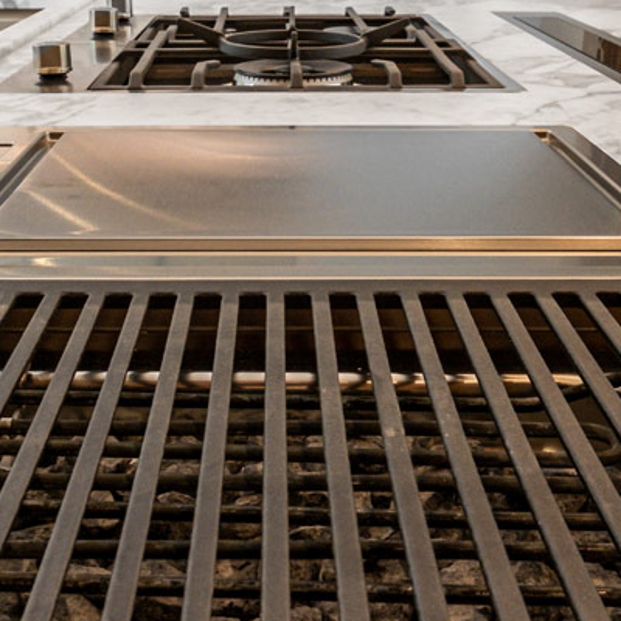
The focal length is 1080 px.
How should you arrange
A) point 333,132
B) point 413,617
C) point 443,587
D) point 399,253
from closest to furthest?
point 443,587 → point 413,617 → point 399,253 → point 333,132

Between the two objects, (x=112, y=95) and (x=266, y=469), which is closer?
(x=266, y=469)

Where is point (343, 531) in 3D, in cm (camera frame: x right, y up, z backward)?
(1, -7, -33)

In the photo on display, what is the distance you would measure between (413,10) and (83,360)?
1.28m

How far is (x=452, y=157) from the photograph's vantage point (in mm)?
800

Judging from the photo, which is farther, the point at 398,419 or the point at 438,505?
the point at 438,505

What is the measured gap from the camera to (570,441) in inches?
15.4

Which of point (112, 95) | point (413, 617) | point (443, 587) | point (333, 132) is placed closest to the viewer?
point (443, 587)

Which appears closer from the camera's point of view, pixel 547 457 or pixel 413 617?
pixel 413 617

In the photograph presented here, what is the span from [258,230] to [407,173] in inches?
6.4

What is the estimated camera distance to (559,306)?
0.53 meters

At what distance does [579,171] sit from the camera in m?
0.78

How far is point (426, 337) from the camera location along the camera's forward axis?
0.49m

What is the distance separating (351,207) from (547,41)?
0.78 m

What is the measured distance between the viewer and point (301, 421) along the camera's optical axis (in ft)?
1.44

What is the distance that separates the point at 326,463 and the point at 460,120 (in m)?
0.62

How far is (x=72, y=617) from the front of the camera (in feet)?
1.31

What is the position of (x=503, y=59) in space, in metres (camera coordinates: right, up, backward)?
(0.22, 0.28, -1.24)

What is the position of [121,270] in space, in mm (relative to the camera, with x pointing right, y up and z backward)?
(-101, 21, -581)

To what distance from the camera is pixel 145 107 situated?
3.32ft

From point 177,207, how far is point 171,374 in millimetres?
255

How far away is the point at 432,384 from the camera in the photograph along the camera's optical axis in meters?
0.44

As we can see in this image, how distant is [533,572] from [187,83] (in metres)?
0.85
